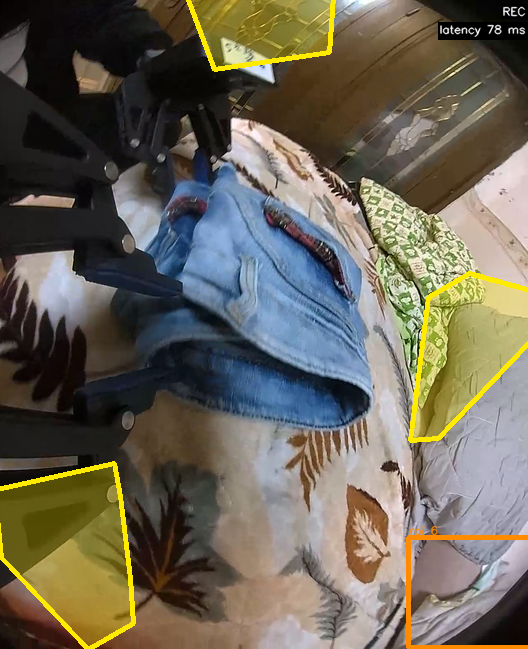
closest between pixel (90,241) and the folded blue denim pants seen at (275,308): pixel (90,241)
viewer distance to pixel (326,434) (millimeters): 228
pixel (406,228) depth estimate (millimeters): 545
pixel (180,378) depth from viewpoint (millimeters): 154
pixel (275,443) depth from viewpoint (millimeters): 188
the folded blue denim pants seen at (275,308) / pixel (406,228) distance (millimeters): 648
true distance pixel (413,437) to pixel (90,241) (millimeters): 491
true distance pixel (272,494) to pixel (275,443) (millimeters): 44
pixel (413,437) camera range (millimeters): 332
